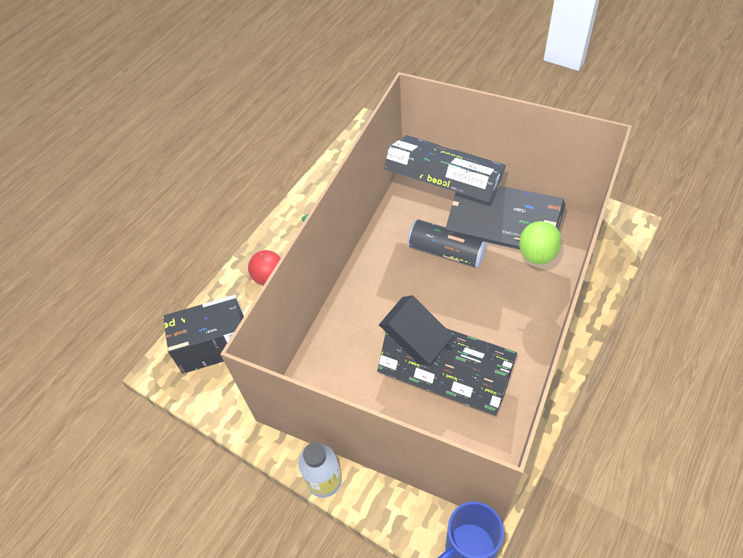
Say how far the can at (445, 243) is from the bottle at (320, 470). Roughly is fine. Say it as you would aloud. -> forty-five centimetres
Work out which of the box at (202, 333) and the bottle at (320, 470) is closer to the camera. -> the bottle
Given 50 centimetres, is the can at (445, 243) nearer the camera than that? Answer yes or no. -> no
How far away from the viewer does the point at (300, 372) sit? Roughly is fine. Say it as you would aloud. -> one hundred six centimetres
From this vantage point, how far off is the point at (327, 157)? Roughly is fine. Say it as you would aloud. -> one hundred thirty-four centimetres
